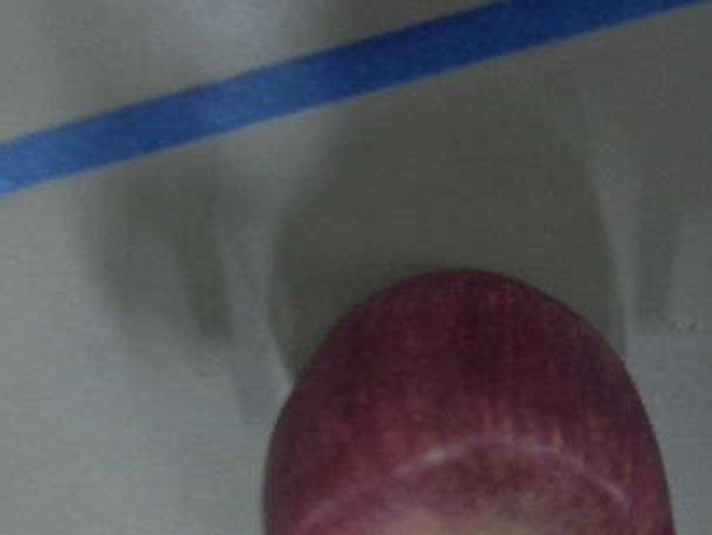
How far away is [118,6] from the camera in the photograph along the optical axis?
15.1 cm

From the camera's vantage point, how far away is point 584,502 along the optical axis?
13.3 centimetres

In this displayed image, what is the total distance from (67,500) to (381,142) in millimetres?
118

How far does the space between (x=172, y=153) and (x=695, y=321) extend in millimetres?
117

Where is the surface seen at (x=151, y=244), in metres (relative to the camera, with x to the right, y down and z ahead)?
(-0.042, -0.005, 0.171)

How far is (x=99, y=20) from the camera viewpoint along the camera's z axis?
15.2 cm

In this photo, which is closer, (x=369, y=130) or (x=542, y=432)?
(x=542, y=432)

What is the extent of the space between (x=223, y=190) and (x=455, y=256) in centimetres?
4.9

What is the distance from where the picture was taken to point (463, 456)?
0.132 meters

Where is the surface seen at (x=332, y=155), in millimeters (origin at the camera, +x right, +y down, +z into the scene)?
(-5, -22, 162)

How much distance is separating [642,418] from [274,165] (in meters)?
0.087

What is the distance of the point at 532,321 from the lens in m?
0.155

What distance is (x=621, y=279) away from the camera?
0.564ft

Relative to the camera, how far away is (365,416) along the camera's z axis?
0.463ft

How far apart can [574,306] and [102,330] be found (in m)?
0.103

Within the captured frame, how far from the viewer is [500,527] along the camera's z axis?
0.435ft

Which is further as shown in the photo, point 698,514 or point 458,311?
point 698,514

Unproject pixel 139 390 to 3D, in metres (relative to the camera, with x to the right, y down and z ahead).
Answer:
(-0.049, 0.028, 0.187)

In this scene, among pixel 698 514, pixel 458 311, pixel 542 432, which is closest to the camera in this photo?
pixel 542 432

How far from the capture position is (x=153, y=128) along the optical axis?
0.525 ft

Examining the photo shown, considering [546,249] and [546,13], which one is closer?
[546,13]

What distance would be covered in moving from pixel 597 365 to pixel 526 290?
0.072 ft

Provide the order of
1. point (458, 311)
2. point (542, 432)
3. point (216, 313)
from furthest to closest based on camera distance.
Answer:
point (216, 313), point (458, 311), point (542, 432)
